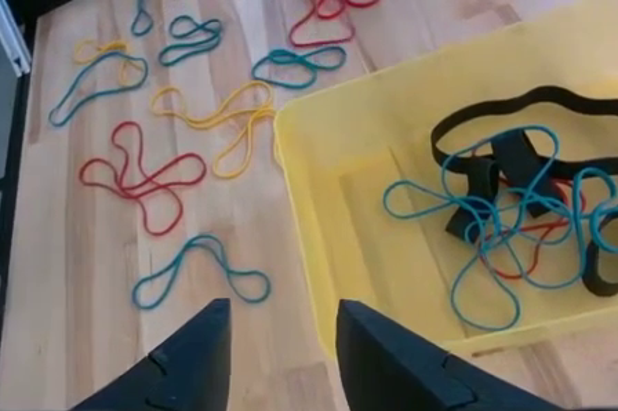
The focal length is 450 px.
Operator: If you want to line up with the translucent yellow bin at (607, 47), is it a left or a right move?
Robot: right
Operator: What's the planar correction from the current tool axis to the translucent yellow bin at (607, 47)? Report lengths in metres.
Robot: 0.227 metres to the right / 0.075 metres up
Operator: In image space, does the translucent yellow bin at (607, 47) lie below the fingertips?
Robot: no
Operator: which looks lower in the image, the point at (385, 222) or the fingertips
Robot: the fingertips
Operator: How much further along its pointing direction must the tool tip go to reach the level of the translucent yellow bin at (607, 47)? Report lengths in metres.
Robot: 0.227 metres
